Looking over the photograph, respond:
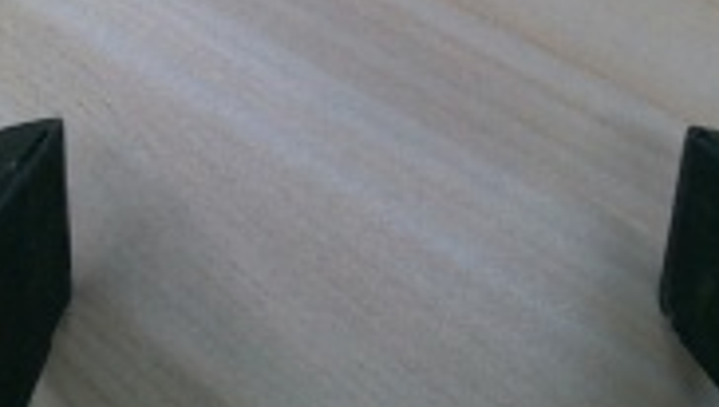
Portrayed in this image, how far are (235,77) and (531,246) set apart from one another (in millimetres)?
46

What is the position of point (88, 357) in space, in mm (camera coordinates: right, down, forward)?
(-32, 18, 102)

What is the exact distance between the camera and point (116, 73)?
0.117 metres

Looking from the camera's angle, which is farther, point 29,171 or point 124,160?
point 124,160

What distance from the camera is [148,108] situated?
0.378 ft

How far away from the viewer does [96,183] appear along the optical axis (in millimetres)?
111

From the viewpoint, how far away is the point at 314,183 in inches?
4.46

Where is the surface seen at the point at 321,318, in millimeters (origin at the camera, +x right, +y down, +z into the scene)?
(-5, 14, 107)

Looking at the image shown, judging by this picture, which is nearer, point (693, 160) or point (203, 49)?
point (693, 160)

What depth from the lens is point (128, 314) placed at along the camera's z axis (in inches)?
4.13

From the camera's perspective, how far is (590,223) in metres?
0.114

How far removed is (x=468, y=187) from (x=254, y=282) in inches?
1.20

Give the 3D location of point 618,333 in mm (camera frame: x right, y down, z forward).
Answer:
(31, 15, 109)

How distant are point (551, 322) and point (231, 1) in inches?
2.44

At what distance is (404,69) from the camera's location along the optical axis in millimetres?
121

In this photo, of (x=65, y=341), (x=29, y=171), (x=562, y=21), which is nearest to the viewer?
(x=29, y=171)

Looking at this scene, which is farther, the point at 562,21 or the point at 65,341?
the point at 562,21

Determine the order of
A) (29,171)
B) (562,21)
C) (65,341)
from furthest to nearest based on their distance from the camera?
(562,21) → (65,341) → (29,171)

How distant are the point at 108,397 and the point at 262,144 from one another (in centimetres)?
3.7

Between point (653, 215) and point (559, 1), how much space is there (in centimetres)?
3.4

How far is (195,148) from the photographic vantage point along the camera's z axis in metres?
0.114

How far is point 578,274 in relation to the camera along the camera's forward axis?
112 millimetres
